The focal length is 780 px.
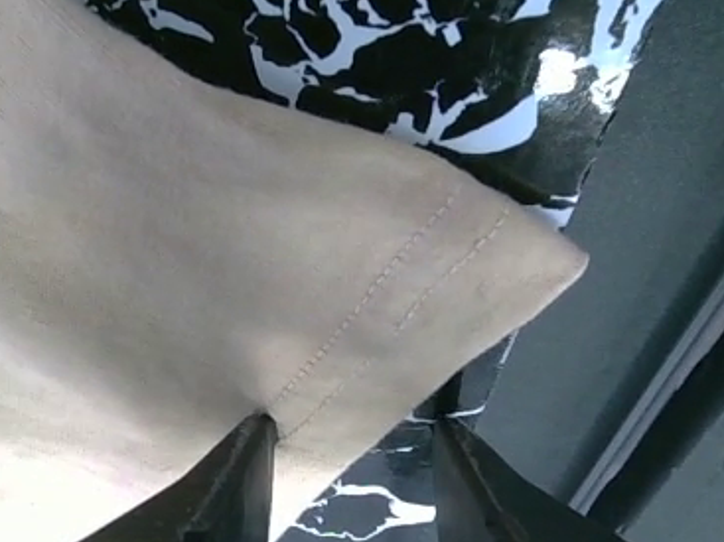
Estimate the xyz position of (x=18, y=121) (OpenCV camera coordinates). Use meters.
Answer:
(-0.046, -0.020, 0.105)

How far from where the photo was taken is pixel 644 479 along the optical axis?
16.6 centimetres

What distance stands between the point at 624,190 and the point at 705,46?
2.5 cm

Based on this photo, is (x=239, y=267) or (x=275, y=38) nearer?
(x=275, y=38)

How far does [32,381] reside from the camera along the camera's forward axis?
0.447 ft

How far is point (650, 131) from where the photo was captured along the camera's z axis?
11.9 cm

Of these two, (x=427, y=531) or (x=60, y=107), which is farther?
(x=427, y=531)

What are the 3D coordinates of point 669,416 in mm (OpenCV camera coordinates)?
(63, 30, 157)

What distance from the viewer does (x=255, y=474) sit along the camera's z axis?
122 millimetres

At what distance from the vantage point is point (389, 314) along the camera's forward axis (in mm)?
123

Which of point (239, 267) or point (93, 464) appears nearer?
point (239, 267)

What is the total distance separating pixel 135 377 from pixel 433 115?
70 millimetres

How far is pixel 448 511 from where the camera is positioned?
125mm

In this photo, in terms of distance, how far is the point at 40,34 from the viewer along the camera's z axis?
9.6cm

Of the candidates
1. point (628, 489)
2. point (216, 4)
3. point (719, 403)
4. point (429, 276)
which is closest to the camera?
point (216, 4)

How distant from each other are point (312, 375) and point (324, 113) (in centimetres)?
4.9

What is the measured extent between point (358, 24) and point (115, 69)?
3.1cm

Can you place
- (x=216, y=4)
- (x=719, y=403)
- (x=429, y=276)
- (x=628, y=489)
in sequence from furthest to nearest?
(x=628, y=489) → (x=719, y=403) → (x=429, y=276) → (x=216, y=4)

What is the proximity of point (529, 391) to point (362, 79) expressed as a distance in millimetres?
81

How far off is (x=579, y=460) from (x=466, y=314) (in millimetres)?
68

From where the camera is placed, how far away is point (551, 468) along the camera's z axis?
17.2 centimetres

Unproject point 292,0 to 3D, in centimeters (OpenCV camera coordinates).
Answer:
(-0.8, -3.2, 9.5)

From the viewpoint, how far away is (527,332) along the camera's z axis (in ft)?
0.48
